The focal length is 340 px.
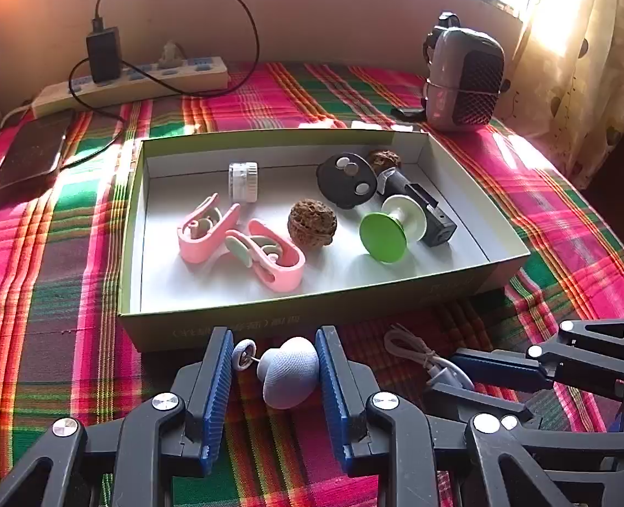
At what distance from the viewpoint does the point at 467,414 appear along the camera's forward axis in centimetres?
12.7

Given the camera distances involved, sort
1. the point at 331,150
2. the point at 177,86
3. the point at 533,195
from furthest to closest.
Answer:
the point at 177,86 → the point at 533,195 → the point at 331,150

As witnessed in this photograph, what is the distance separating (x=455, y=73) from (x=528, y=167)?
16.3cm

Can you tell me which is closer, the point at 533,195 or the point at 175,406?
the point at 175,406

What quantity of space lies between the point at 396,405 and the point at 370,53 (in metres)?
0.588

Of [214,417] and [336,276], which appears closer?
[214,417]

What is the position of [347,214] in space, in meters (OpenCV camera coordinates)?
(0.025, -0.027, 0.236)

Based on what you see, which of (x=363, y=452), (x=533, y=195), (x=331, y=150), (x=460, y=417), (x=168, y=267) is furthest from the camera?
(x=533, y=195)

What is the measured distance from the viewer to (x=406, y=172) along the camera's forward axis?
0.940 ft

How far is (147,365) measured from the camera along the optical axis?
5.62 inches

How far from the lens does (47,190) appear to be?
0.209m

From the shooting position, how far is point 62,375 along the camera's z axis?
5.03 inches

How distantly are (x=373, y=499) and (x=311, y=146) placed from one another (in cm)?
23.6

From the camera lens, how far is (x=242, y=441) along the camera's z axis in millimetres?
129

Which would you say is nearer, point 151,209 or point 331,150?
point 151,209

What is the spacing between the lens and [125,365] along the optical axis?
0.460ft

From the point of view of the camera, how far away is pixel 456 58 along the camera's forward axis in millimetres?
300

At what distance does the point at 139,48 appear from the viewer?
14.94 inches

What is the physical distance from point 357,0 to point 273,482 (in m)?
0.601

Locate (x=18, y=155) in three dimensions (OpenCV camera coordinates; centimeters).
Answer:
(-27.5, -9.5, 22.1)

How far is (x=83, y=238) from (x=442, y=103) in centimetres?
37.6

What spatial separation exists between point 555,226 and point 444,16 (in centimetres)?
27.8

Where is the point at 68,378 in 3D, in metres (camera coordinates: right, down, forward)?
(-0.119, 0.064, 0.128)
